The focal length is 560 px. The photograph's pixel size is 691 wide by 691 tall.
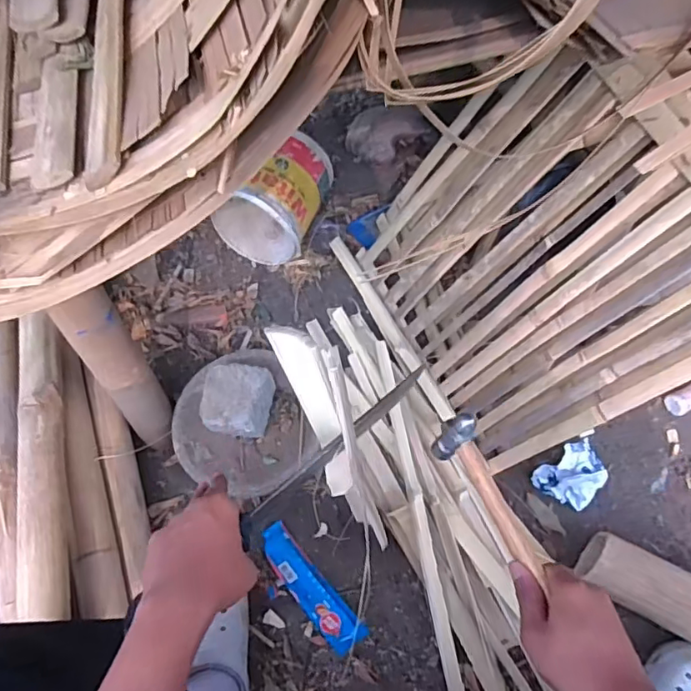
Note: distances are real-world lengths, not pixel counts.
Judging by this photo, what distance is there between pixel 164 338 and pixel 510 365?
61.9cm

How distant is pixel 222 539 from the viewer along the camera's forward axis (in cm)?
43.7

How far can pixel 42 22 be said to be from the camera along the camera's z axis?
34.9 cm

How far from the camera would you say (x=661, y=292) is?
0.683 m

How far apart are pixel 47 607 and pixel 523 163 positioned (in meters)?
0.858

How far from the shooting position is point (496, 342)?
2.794 ft

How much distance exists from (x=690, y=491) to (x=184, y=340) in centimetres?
87.2

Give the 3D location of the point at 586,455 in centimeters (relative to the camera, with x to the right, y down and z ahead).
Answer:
(36.4, 16.9, 86.2)

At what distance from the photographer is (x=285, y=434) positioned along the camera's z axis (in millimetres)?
899

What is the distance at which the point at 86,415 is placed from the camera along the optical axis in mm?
876

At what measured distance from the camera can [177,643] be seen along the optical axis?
364 mm

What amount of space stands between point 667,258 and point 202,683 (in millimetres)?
769

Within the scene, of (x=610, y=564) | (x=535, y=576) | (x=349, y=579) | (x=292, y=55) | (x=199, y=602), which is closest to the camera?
(x=292, y=55)

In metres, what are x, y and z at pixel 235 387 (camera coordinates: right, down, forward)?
(-0.173, 0.066, 0.864)

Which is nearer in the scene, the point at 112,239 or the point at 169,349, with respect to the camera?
the point at 112,239

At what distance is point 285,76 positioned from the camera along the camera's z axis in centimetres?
28.4

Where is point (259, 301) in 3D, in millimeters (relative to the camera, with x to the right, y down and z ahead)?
(-166, -83, 1072)

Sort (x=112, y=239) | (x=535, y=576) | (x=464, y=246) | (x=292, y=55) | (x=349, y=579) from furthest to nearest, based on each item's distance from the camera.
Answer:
(x=464, y=246) > (x=349, y=579) > (x=535, y=576) > (x=112, y=239) > (x=292, y=55)

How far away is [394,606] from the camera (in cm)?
81.3

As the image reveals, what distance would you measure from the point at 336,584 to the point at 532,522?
1.019 feet

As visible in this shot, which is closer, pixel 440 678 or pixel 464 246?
pixel 440 678

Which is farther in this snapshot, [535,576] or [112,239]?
[535,576]

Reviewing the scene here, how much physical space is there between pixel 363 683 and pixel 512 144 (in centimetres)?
79.3
